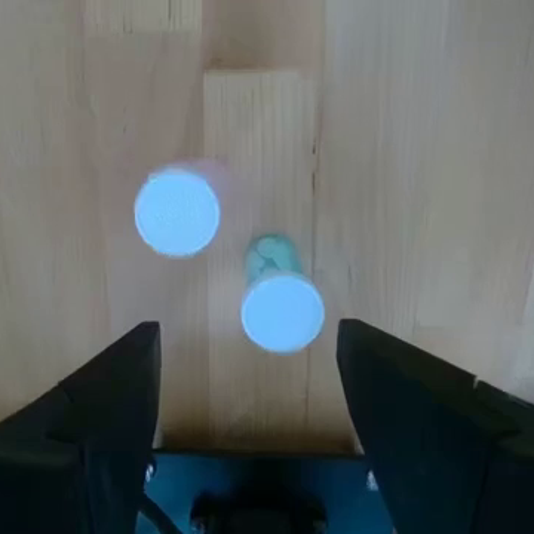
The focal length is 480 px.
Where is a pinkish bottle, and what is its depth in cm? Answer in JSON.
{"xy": [175, 212], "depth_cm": 14.5}
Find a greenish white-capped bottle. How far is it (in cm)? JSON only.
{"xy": [281, 303], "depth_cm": 15.0}
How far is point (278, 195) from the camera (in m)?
0.203
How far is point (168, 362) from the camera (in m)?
0.231
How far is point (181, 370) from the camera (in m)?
0.232
